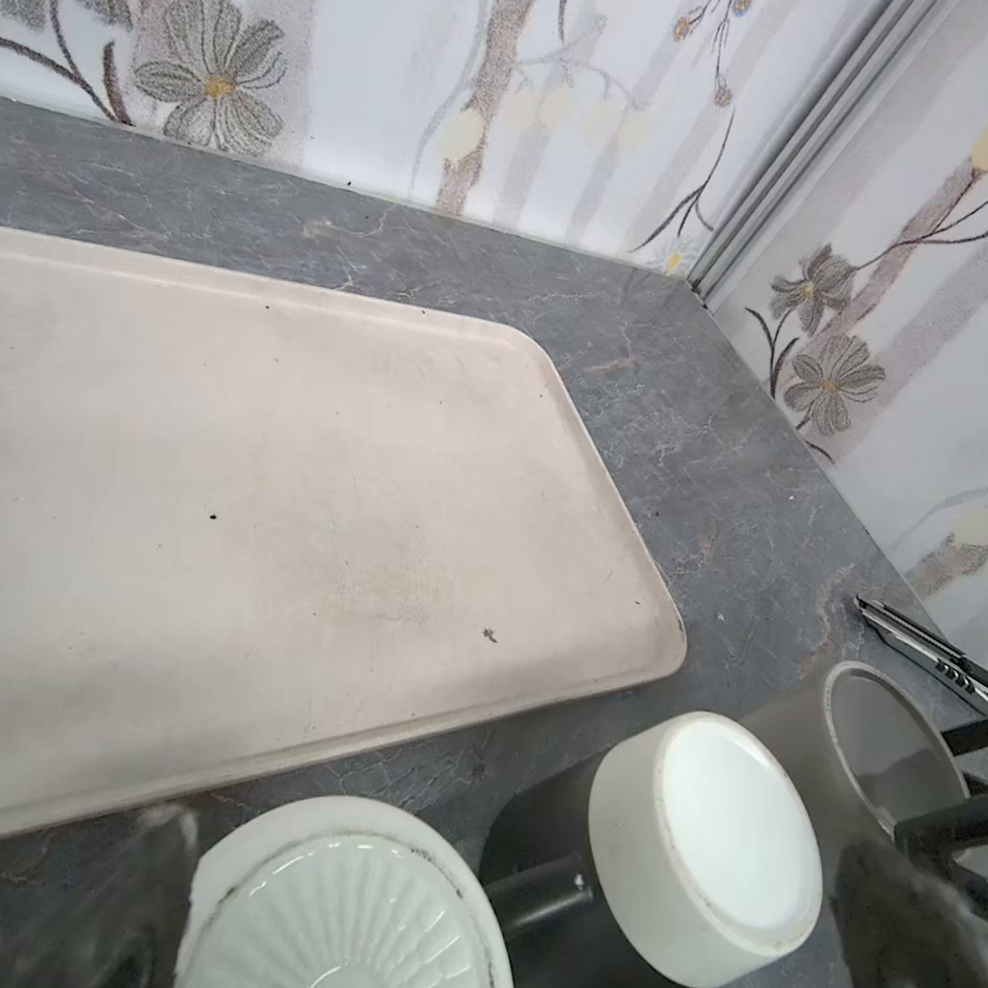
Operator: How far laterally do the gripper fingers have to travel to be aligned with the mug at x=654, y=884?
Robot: Right 1.6 inches
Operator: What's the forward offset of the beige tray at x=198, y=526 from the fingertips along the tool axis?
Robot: 7.4 inches
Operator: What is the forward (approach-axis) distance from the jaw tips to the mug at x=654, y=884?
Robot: 2.0 inches
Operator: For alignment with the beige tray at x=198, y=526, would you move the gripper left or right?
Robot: Left
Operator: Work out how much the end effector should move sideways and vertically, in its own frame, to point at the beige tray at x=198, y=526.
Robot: Left 5.3 inches / down 2.1 inches
